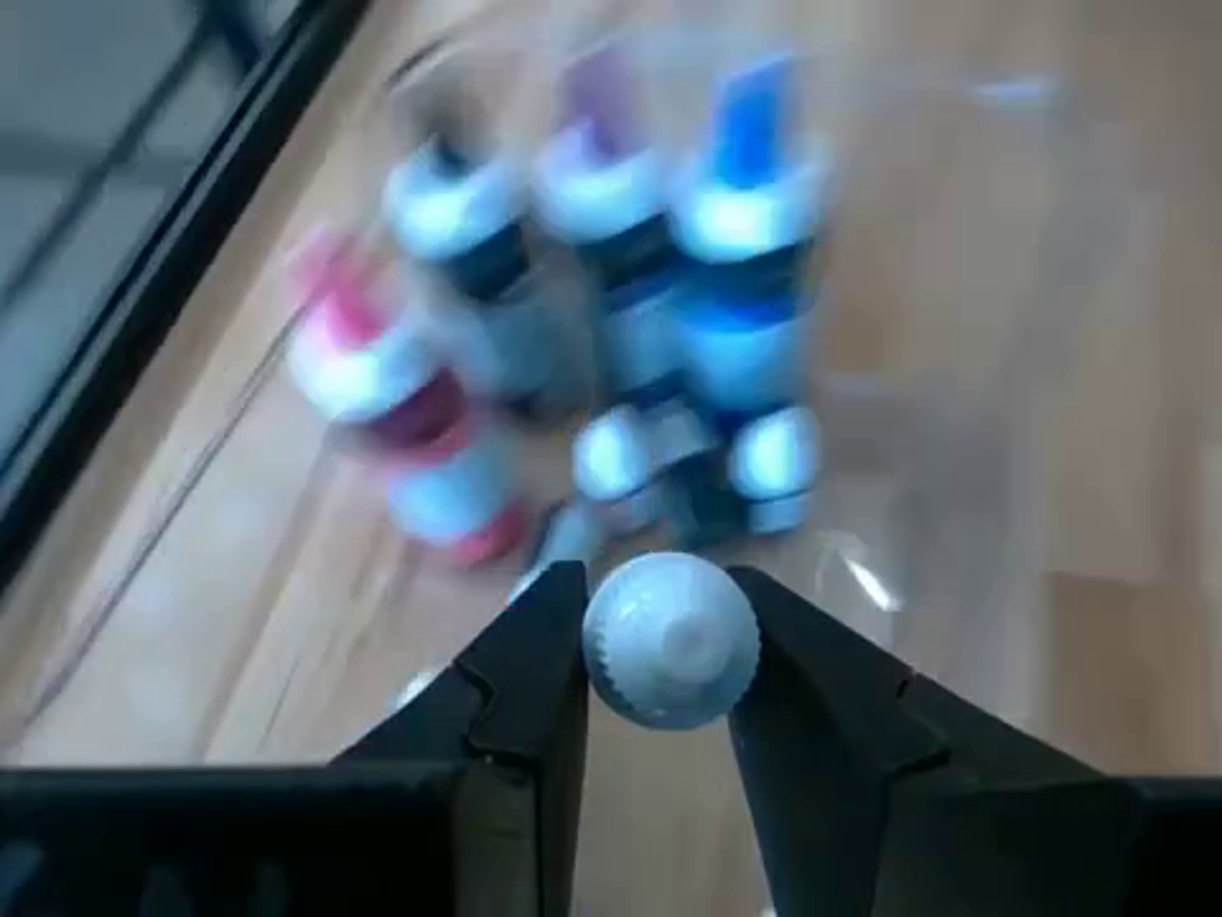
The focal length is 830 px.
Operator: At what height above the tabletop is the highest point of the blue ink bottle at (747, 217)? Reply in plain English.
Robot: It reaches 11cm.
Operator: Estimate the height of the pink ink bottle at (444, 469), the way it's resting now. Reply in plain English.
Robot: It stands 11cm high.
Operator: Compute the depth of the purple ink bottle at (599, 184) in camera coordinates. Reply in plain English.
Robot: Looks like 20cm.
